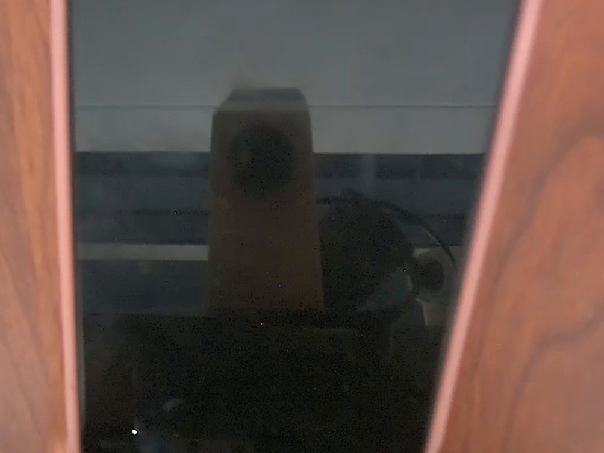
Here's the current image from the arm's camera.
> depth from camera for the point at [120, 431]
Roughly is fine. Tell me briefly.
That's 81 millimetres.
> Could you estimate how far the point at [15, 191] is from the camera? Roughly is fine. Tell me briefly.
About 77 millimetres.
> Range to the point at [414, 309]? Roughly is fine. Tell me briefly.
It's roughly 84 millimetres from the lens.
> How far away from the viewer does the point at [158, 351] sit? Roughly is fine. Tell me briefly.
Maybe 80 millimetres.
> Could you estimate how far the point at [3, 0] is from the camera? Roughly is fine. Tell me briefly.
About 72 millimetres.
> Please estimate how far the point at [158, 351] lies from the point at [347, 189]. Roughly is fine. Tell me briefly.
Just about 49 millimetres.
> quick q: the point at [347, 189] under 43 millimetres from the cam?
nope
> What is the distance between the camera and the point at [399, 398]? Roughly is fine. Tell me briefly.
That's 85 millimetres.
